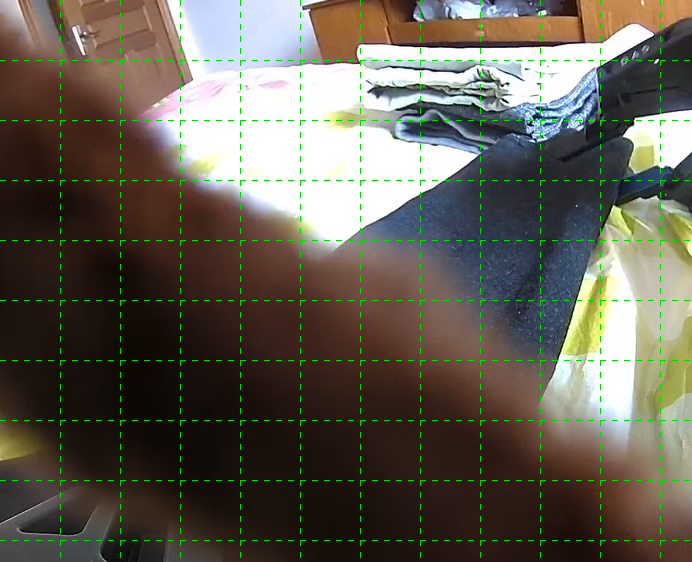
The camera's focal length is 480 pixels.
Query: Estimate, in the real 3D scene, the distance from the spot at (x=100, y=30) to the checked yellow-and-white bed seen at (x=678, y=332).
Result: approx 2961 millimeters
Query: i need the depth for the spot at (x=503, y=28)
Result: The spot at (x=503, y=28) sits about 1166 millimeters away.
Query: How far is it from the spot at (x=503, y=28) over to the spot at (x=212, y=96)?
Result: Estimated: 805 millimeters.
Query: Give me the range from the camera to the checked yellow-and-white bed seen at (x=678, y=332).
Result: It's roughly 180 millimeters from the lens.
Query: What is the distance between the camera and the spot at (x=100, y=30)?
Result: It's about 2236 millimeters away.
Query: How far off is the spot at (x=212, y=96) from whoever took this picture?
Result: Looks like 1026 millimeters.
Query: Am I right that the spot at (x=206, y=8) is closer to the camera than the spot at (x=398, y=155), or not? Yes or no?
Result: No
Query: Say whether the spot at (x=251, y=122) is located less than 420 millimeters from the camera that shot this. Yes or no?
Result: No
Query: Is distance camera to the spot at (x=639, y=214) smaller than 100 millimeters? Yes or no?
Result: No
